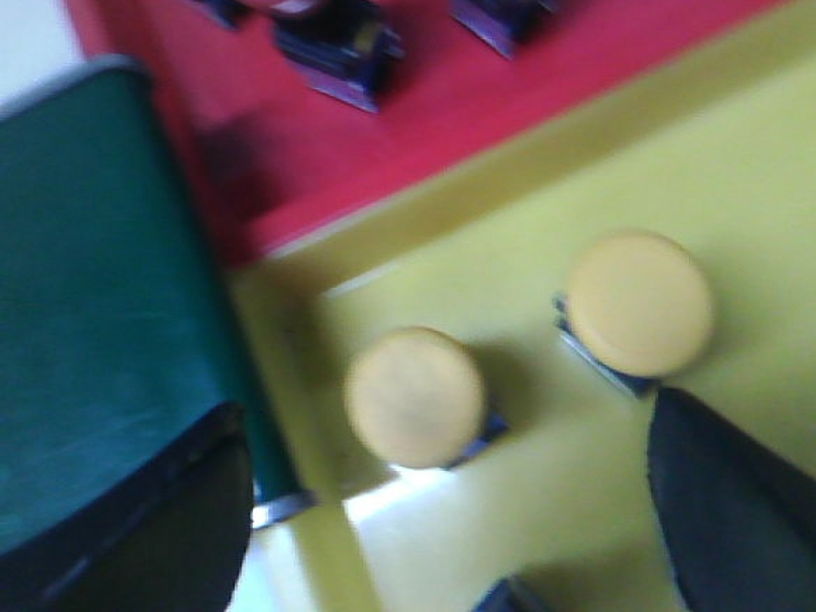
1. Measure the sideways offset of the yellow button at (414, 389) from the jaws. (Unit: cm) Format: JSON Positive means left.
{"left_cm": 1}
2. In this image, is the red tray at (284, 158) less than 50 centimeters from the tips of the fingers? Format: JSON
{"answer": true}
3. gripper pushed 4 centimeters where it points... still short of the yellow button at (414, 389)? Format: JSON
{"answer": true}
